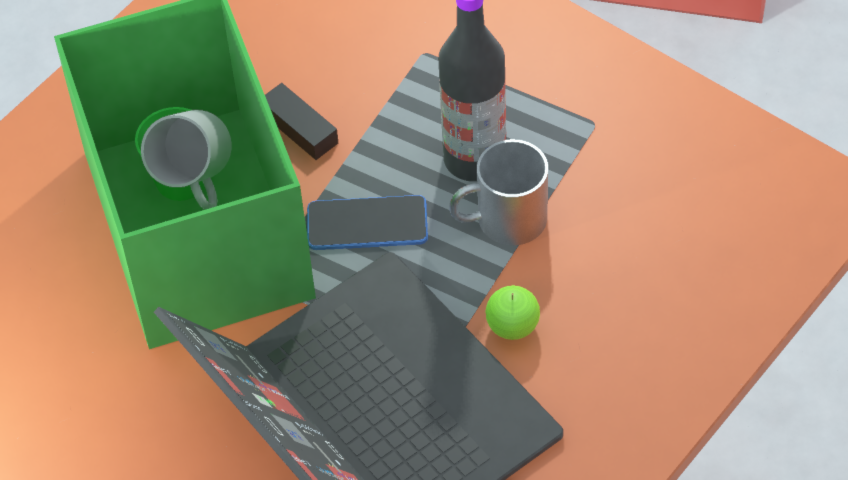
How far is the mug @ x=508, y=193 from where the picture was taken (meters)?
2.72 meters.
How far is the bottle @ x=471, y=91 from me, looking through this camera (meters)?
2.59 meters.
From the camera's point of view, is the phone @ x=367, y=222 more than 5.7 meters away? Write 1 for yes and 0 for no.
0
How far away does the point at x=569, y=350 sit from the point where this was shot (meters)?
2.59 meters.
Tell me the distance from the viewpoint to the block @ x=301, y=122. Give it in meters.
2.76 meters.
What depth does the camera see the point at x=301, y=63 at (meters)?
2.85 meters.
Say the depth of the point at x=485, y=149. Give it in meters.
2.68 meters.
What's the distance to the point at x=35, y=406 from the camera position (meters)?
2.58 meters.
